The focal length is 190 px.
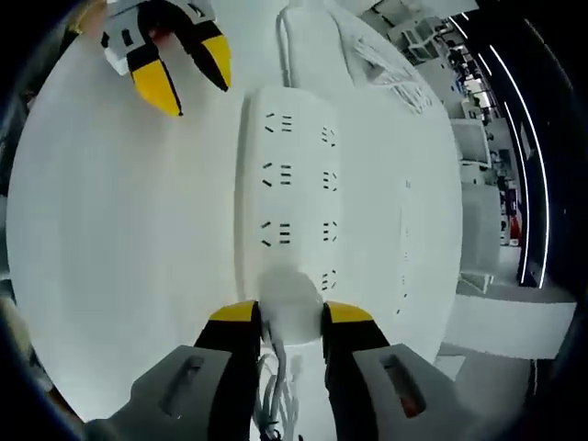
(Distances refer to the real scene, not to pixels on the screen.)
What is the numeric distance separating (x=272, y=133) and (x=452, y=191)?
0.665 metres

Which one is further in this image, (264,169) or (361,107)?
(361,107)

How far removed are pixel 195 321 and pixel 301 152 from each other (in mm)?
173

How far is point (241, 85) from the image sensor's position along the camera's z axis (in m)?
0.156

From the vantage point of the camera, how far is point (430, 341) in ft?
1.534

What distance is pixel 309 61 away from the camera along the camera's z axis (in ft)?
0.643

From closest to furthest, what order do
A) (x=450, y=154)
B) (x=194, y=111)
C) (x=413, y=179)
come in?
1. (x=194, y=111)
2. (x=413, y=179)
3. (x=450, y=154)

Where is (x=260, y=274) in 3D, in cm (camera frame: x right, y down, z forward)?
(-2.5, 4.2, 14.7)

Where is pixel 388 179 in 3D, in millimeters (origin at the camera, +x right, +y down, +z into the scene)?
(146, -62, 271)

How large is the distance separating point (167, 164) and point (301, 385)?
0.972ft

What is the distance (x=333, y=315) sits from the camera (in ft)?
0.304

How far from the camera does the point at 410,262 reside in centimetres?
31.3

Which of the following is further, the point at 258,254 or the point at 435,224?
the point at 435,224

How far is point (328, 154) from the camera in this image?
17.3 cm

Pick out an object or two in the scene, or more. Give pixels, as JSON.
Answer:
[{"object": "table", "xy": [119, 239]}]

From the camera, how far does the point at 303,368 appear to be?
0.634 ft

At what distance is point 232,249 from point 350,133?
0.198 m

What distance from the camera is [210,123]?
0.474 feet
